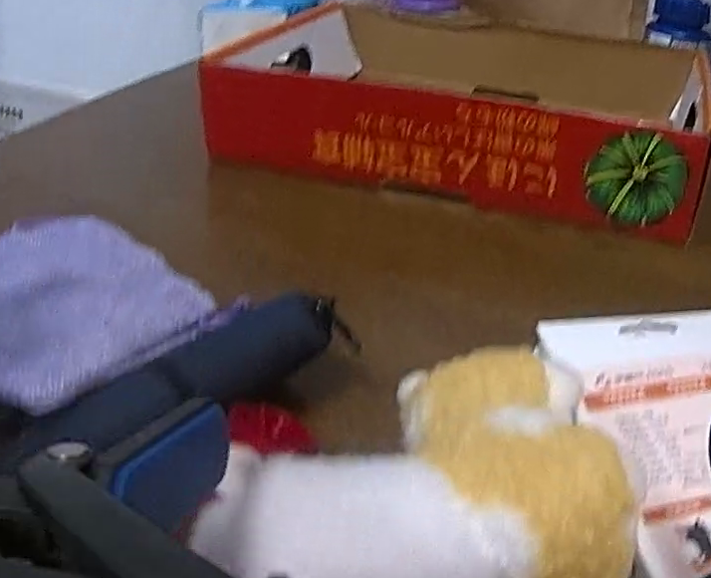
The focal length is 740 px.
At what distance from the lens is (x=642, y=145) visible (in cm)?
37.3

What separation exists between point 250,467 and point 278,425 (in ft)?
0.133

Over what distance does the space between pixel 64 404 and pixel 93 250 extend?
4.35 inches

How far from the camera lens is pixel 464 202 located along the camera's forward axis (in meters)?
0.442

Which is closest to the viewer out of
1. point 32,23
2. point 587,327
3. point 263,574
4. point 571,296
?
point 263,574

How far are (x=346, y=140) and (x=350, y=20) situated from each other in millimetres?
243

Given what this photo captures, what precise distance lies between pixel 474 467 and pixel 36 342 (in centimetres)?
14.5

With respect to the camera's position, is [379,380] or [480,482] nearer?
[480,482]

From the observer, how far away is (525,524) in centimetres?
16.4

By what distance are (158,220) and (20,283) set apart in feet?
0.556

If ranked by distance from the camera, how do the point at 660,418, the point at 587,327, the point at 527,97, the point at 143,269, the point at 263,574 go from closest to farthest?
the point at 263,574 < the point at 660,418 < the point at 587,327 < the point at 143,269 < the point at 527,97

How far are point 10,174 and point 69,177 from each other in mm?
53

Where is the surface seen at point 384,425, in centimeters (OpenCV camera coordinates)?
(1.0, 5.2, 28.0)

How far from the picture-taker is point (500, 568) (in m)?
0.160

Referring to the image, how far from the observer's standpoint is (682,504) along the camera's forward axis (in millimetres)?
208

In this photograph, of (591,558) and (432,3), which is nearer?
(591,558)

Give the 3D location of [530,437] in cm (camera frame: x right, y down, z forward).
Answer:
(4.4, 3.9, 18.4)

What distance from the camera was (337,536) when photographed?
0.166m

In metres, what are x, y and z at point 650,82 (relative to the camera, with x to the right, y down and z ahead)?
(0.240, -0.169, 0.556)

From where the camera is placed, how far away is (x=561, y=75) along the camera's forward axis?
586 mm

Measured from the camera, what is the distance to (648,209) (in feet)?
1.282

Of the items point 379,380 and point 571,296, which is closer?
point 379,380

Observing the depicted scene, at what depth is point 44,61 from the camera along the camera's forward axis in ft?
3.762
